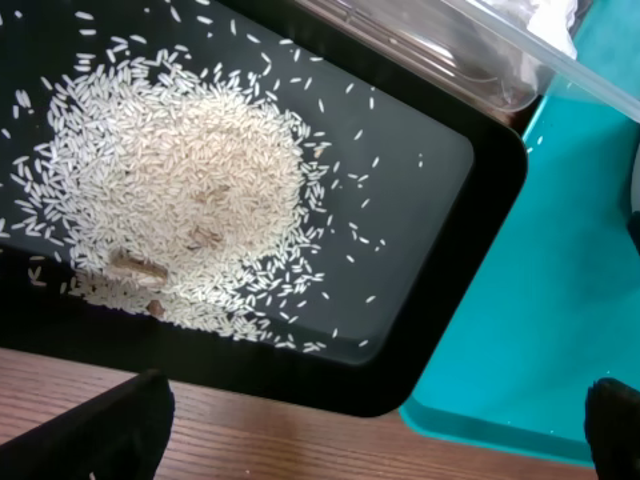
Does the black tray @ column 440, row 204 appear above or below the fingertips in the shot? above
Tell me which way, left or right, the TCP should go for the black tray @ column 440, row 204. right
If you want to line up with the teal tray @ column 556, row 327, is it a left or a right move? right
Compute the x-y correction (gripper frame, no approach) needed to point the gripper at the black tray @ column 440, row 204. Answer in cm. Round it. right by 4cm and down by 3cm
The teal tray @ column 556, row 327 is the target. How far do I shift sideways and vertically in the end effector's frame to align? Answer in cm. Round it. right by 14cm and down by 14cm
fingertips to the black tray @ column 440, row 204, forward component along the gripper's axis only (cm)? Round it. 18cm
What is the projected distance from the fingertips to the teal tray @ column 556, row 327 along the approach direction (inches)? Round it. 8in
